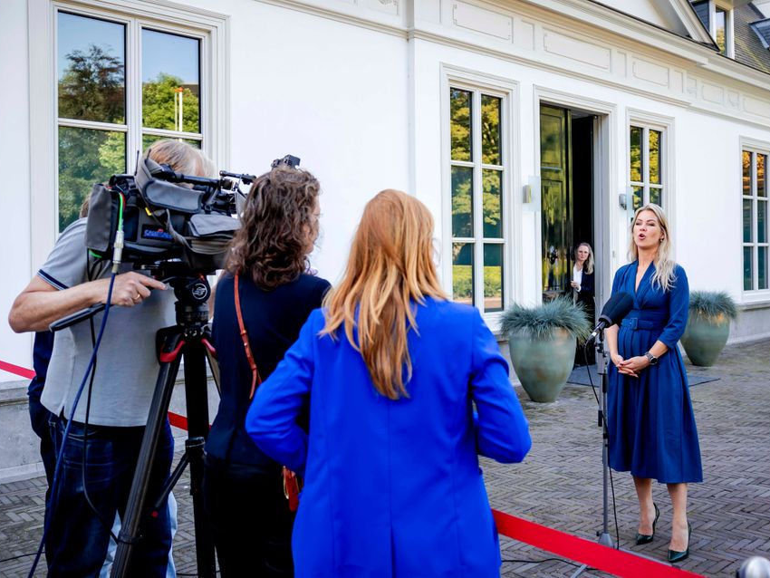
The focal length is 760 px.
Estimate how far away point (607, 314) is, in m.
3.711
